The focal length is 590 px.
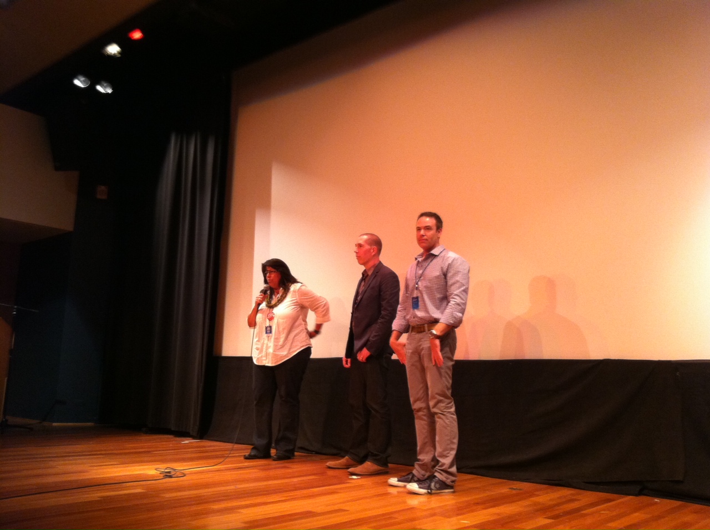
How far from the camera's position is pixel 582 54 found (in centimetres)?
369

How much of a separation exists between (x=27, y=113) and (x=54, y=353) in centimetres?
256

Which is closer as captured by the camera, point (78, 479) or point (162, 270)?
point (78, 479)

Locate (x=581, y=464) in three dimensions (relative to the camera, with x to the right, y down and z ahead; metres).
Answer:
(1.23, 1.09, 3.23)

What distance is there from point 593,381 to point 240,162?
3895 mm

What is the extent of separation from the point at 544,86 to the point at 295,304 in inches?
87.0

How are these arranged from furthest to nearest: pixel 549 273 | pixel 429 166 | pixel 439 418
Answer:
pixel 429 166, pixel 549 273, pixel 439 418

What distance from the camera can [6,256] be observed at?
7.38m

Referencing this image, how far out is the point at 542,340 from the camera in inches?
141

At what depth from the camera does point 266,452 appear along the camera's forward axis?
410 centimetres

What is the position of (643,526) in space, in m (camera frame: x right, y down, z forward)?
(1.12, 1.02, 2.32)

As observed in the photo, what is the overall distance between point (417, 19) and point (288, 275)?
7.26ft

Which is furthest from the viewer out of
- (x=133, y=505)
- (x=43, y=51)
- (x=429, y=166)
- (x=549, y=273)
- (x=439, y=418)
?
(x=43, y=51)

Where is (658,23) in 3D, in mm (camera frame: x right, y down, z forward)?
(1736, -1386, 3402)

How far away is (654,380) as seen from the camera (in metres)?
3.09

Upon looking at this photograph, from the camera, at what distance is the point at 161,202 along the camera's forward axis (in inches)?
249

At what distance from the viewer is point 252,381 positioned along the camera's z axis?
201 inches

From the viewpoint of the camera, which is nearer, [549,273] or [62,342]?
[549,273]

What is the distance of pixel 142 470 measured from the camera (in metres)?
3.47

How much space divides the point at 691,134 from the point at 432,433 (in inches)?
83.5

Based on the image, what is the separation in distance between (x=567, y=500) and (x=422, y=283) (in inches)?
49.6

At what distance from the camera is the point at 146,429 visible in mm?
5770

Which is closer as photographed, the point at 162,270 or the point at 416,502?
the point at 416,502
